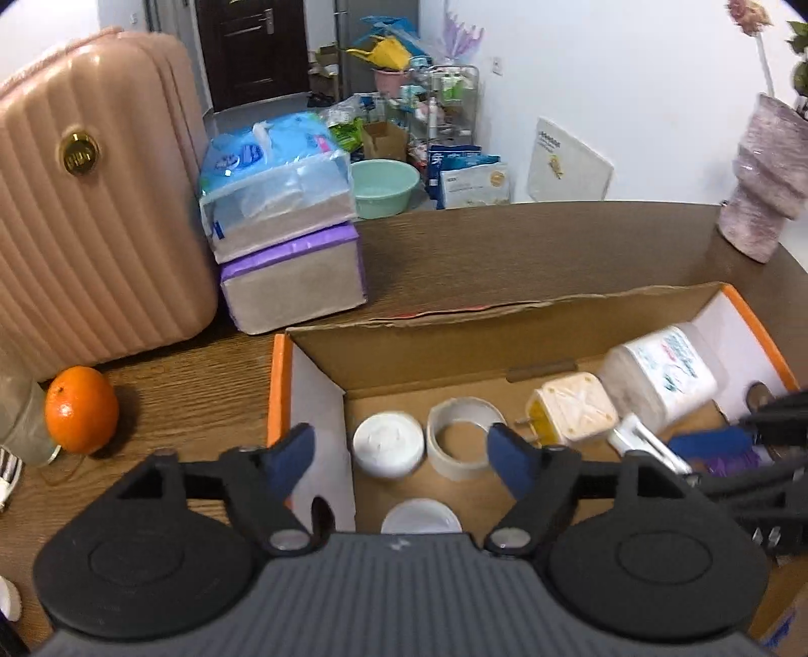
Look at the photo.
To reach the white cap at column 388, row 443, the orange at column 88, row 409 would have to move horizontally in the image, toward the right.
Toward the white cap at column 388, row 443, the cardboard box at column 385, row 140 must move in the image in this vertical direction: down.
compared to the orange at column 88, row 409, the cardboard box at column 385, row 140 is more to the right in this shot.
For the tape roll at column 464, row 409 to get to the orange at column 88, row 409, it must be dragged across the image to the left.
